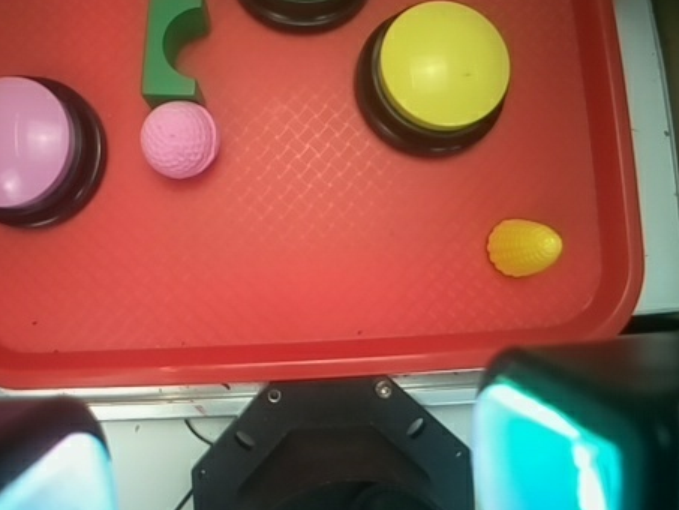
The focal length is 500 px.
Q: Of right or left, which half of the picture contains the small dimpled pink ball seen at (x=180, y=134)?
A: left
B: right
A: A: left
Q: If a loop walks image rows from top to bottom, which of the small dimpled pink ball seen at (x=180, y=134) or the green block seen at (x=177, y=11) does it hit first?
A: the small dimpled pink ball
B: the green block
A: B: the green block
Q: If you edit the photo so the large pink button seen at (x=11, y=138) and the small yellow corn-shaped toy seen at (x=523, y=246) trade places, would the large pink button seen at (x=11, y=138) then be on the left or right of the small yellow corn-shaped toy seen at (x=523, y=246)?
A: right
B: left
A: A: right
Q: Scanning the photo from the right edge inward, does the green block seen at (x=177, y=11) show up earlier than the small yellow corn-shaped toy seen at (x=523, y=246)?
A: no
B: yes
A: A: no
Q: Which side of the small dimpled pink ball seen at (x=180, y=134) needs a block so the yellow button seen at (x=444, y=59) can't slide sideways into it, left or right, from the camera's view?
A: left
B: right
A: B: right
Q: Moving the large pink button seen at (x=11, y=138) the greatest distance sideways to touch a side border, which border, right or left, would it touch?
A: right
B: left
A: A: right
